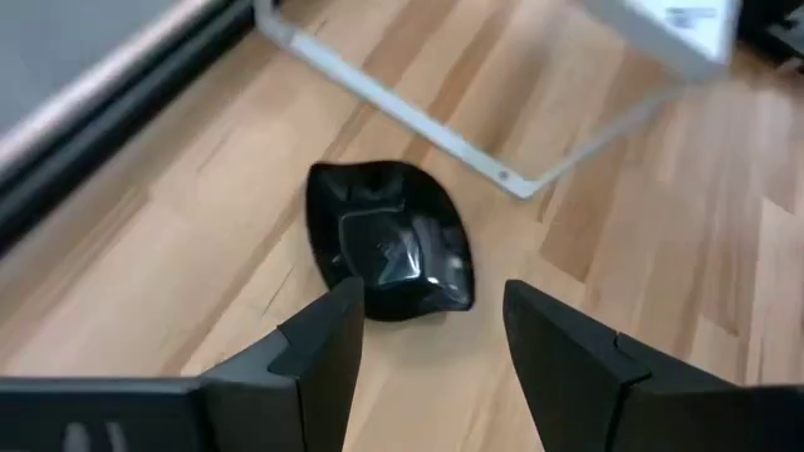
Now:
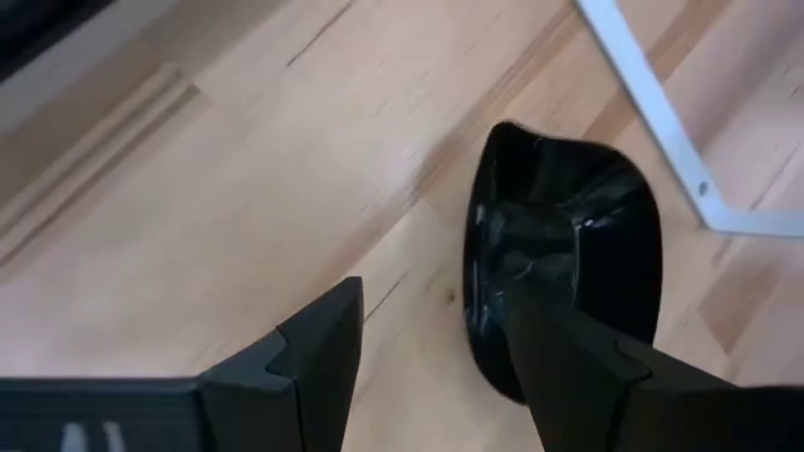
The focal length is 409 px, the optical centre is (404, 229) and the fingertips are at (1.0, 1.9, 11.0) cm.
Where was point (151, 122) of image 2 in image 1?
[123, 220]
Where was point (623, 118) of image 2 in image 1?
[423, 150]
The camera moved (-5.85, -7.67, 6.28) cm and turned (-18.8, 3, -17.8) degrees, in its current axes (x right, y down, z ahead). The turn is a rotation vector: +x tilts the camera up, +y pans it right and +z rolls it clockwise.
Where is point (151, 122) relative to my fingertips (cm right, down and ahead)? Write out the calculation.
Match in image 1: (123, 220)
Lens distortion: small
With the camera's turn undone = (123, 220) rotated by (18.8, -3, 17.8) degrees = (100, -27)
Disparity in y = -27 − 122 = -149 px
Pixels from centre = -27 − 229 = -256 px
Depth = (focal length × move down − pixels from centre × move ahead) ÷ disparity = (409 × (-7.67) − (-256) × 6.28) ÷ (-149) = (-3137.03 − (-1607.68)) ÷ (-149) = -1529.35 ÷ (-149) = 10.3 cm
Right of the camera = (x − centre x) × depth ÷ focal length = (151 − 404) × 10.3 ÷ 409 = -6.4 cm
Down from the camera = (y − centre y) × depth ÷ focal length = (122 − 229) × 10.3 ÷ 409 = -2.7 cm
Offset = (right, down, depth) − fingertips = (-6.4, -2.7, 10.3) − (1.0, 1.9, 11.0) = (-7.4, -4.6, -0.7) cm
Would closing now pinch that exact spot? no
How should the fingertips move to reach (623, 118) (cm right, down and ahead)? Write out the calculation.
Match in image 1: (423, 150)
Lens distortion: small
With the camera's turn undone = (423, 150) rotated by (18.8, -3, 17.8) degrees = (451, 6)
Disparity in x = 451 − 623 = -172 px
Pixels from centre = 451 − 404 = 47 px
Depth = (focal length × move right − pixels from centre × move ahead) ÷ disparity = (409 × (-5.85) − 47 × 6.28) ÷ (-172) = (-2392.65 − 295.16) ÷ (-172) = -2687.81 ÷ (-172) = 15.6 cm
Right of the camera ≈ 8.5 cm
Down from the camera ≈ -4.3 cm
Offset = (right, down, depth) − fingertips = (8.5, -4.3, 15.6) − (1.0, 1.9, 11.0) = (7.5, -6.2, 4.6) cm
Would closing now pinch that exact spot? no
